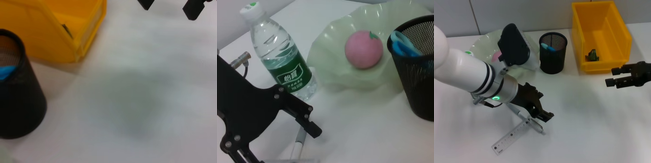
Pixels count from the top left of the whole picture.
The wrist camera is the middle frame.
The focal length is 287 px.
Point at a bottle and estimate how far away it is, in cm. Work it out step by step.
Position in the image: (279, 55)
Opposite edges: (246, 4), (309, 98)
Apparent size = sqrt((309 - 246)**2 + (98 - 4)**2) = 113 px
Real size ~ 17.9 cm
Distance from the camera = focal length * real size / apparent size = 287 * 17.9 / 113 = 45.5 cm
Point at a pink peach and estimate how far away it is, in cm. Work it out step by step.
Position in the image: (363, 49)
Opposite edges: (363, 30), (363, 69)
Apparent size = 69 - 30 = 39 px
Real size ~ 6.5 cm
Distance from the camera = focal length * real size / apparent size = 287 * 6.5 / 39 = 47.8 cm
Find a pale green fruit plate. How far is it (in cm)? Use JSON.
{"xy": [332, 35], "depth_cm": 54.1}
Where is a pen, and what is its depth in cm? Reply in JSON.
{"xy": [299, 144], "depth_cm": 39.8}
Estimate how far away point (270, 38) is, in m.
0.429
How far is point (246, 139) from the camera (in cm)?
29.1
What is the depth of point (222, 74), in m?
0.306
